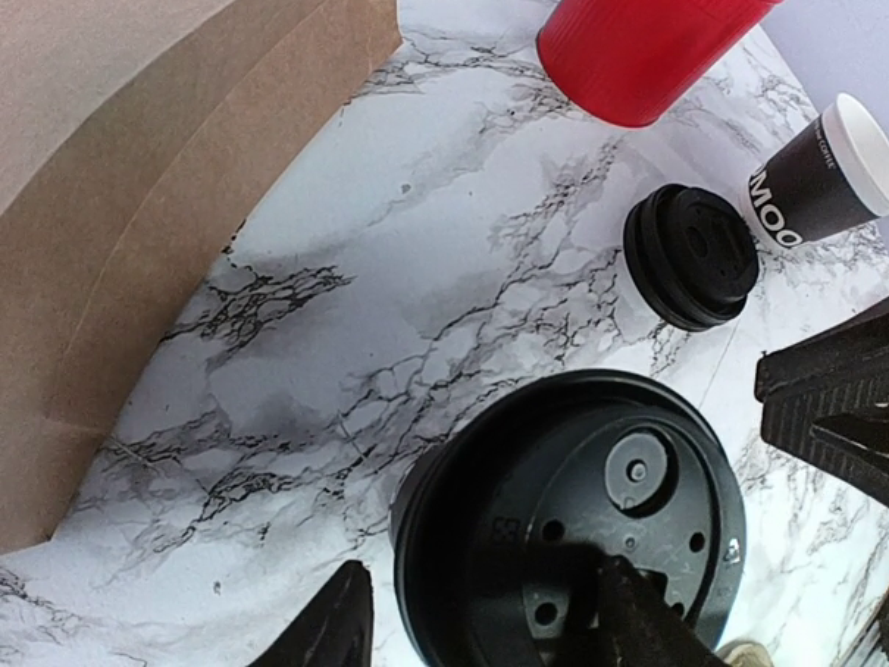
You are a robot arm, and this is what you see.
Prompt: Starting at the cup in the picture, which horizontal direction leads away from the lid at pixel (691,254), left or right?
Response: right

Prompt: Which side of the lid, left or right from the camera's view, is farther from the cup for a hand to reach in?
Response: left

